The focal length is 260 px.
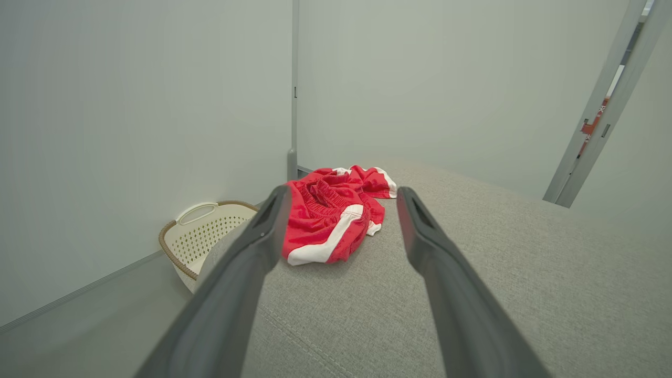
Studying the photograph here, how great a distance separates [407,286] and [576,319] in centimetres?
17.1

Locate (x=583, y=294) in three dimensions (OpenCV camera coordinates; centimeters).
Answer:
(27.7, 12.8, 27.2)

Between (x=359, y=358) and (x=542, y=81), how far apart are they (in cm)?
81.5

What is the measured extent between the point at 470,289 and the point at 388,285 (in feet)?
0.783

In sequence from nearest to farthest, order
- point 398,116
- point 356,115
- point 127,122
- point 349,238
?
point 349,238 → point 127,122 → point 398,116 → point 356,115

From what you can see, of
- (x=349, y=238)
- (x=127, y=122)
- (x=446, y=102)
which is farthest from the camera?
(x=446, y=102)

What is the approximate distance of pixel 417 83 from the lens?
84.5 centimetres

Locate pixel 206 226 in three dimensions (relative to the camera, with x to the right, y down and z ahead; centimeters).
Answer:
(-38.3, 13.5, 75.3)

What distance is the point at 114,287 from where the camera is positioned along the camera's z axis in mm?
598

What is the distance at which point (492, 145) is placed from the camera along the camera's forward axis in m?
0.787

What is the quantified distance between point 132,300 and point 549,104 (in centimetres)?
117.4

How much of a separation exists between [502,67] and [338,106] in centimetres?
56.5

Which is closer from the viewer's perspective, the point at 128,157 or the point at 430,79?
the point at 128,157

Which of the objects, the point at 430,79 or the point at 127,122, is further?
the point at 430,79

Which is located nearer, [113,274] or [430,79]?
[113,274]

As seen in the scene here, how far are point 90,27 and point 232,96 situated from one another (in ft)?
1.033

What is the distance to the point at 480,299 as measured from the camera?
6.2cm

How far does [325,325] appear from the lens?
25.4cm

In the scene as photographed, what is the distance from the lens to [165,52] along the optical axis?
0.539 m

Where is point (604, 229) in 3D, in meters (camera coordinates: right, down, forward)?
(0.436, 0.080, 0.394)

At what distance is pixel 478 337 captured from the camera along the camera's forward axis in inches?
2.17

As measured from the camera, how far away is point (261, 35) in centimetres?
70.9

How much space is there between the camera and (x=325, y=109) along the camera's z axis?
3.535 ft
